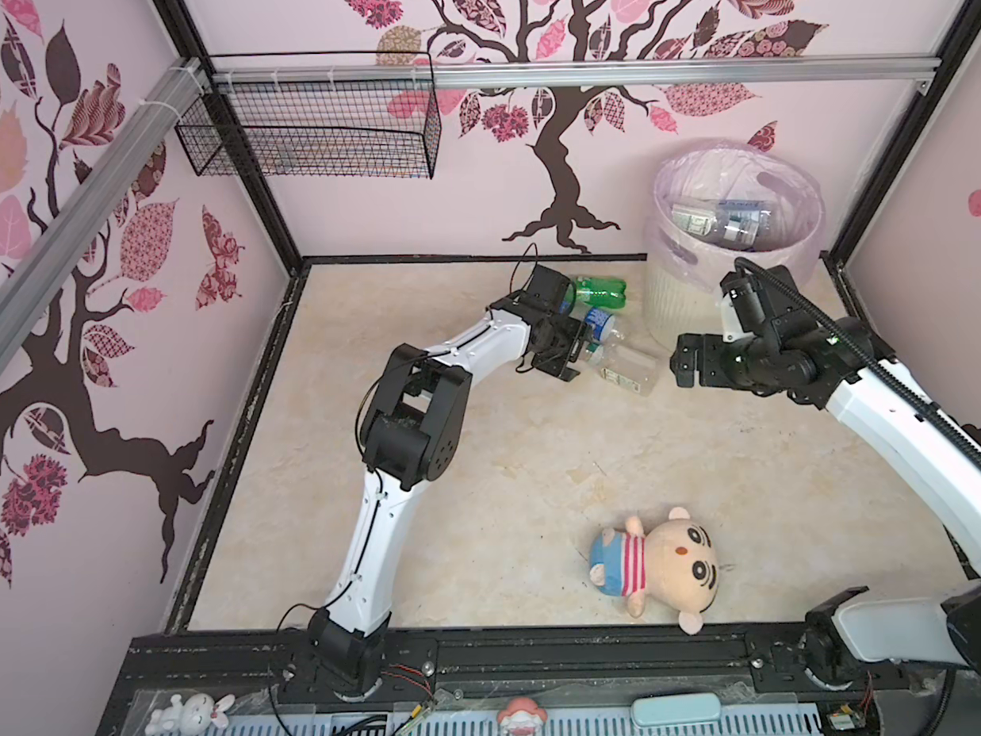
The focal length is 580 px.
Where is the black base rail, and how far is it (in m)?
(550, 693), 0.736 m
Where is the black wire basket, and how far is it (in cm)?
(301, 110), 95.1 cm
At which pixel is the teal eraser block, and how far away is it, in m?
(702, 705), 0.693 m
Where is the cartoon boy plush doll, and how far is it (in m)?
(672, 565), 0.763 m
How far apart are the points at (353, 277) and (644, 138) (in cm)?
65.6
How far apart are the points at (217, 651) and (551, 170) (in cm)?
93.6
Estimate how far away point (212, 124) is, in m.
0.978
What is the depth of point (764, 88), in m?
0.996
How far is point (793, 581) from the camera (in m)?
0.824
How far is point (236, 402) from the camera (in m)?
1.059
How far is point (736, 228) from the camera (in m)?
0.977
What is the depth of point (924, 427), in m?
0.475
